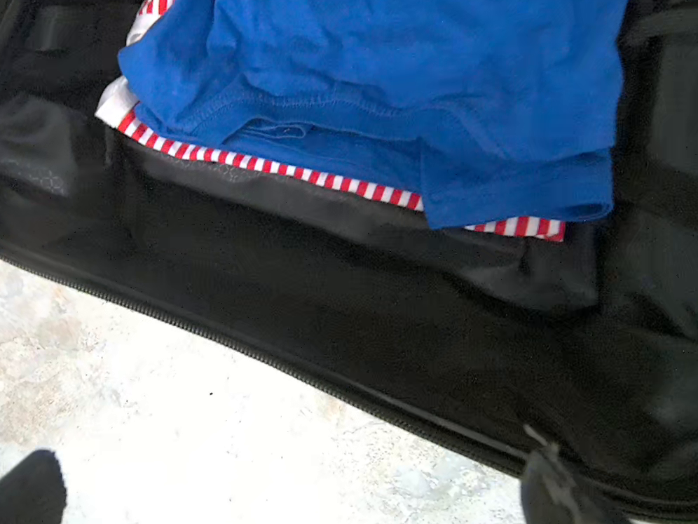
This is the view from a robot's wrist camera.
> If every pixel's y were replaced by height minus y, which side would the luggage land on, left or right?
right
> If this photo were flipped vertically, which side would the luggage be on, left or right?
right
